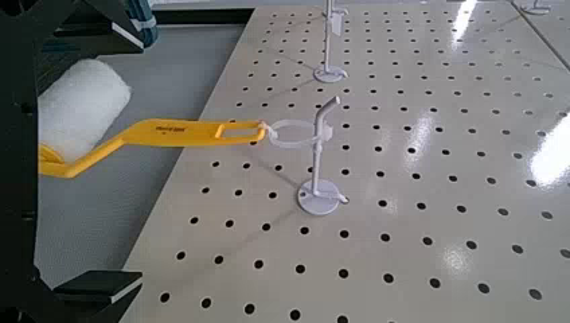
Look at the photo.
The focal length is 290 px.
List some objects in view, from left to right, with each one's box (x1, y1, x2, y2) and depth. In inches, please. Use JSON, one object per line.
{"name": "yellow paint roller", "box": [39, 59, 265, 178], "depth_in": 7.3}
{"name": "white metal hook", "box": [263, 97, 350, 215], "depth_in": 9.0}
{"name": "white metal hook", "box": [313, 0, 348, 83], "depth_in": 13.5}

